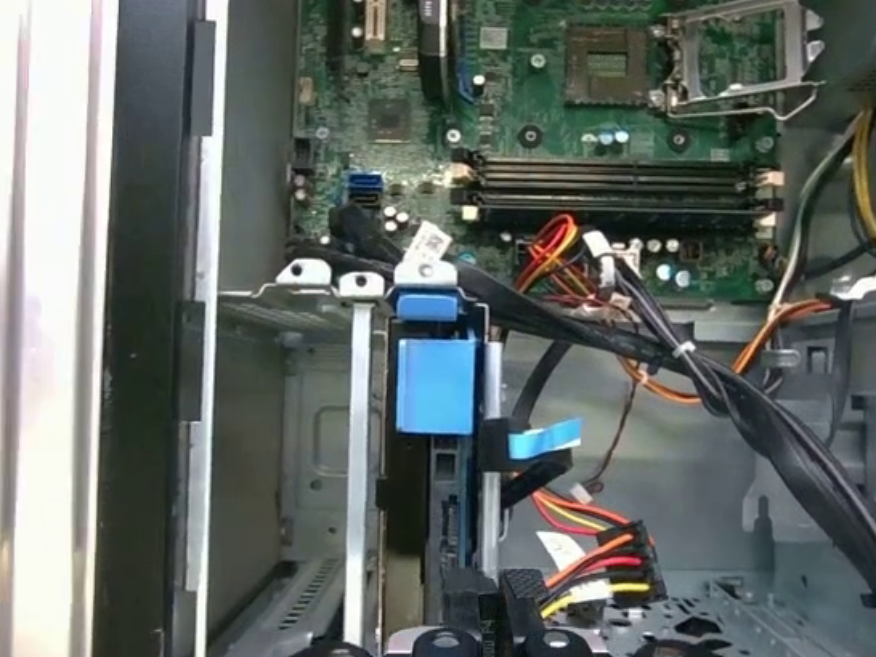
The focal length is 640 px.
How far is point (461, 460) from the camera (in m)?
0.182
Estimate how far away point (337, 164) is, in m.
0.322
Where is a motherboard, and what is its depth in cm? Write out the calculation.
Location: (478, 100)
Edge pixels: (296, 128), (777, 133)
Apparent size = √((777 - 296)² + (133 - 128)²) = 481 px
Physical size ≈ 24.4 cm
Depth = focal length · physical size / apparent size = 640 · 24.4 / 481 = 32.5 cm
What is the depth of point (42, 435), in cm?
32.2
